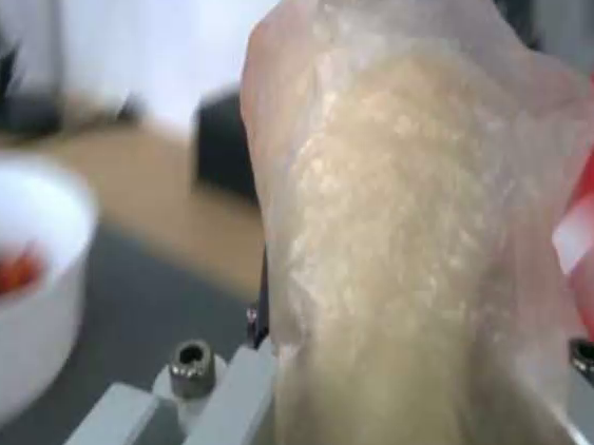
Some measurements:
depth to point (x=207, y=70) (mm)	876
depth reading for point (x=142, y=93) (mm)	955
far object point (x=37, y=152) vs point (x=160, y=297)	point (x=37, y=152)
